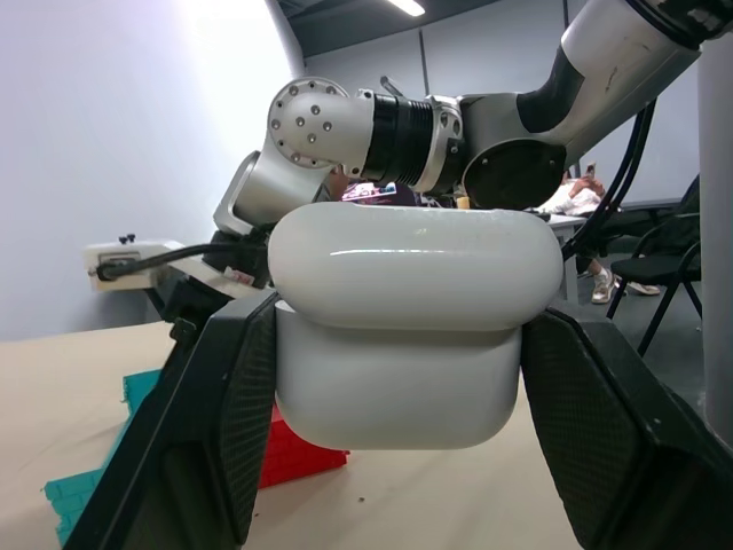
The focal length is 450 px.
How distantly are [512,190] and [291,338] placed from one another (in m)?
0.270

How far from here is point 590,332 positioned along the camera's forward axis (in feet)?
0.241

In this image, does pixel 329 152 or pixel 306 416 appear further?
pixel 329 152

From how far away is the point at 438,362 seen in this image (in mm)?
85

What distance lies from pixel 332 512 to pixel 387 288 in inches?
7.69

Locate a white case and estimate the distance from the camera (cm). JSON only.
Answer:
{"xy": [412, 332], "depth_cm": 8.5}

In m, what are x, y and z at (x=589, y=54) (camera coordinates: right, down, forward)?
(0.137, -0.134, 0.267)

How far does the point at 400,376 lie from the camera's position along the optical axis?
0.084m

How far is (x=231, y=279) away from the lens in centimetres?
28.7

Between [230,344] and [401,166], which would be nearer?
[230,344]

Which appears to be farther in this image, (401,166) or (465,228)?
(401,166)

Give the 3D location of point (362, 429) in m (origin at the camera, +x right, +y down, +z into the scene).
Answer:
(0.000, 0.030, 0.087)

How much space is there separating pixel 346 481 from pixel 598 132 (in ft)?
0.886

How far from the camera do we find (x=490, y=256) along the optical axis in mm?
78

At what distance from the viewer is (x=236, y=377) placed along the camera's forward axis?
0.066 metres

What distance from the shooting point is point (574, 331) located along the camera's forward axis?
0.249ft

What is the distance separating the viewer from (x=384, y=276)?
3.02 inches

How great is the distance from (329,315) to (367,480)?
20.6 centimetres
